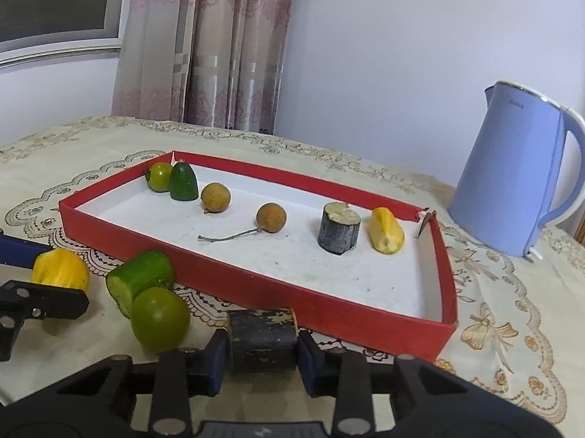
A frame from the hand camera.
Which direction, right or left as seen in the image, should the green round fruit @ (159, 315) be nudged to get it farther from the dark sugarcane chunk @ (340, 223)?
Left
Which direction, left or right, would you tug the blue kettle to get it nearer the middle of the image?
Left
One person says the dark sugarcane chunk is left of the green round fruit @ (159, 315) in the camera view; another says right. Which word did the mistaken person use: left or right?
Left
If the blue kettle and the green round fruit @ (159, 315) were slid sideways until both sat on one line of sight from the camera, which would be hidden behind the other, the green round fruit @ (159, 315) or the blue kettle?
The blue kettle
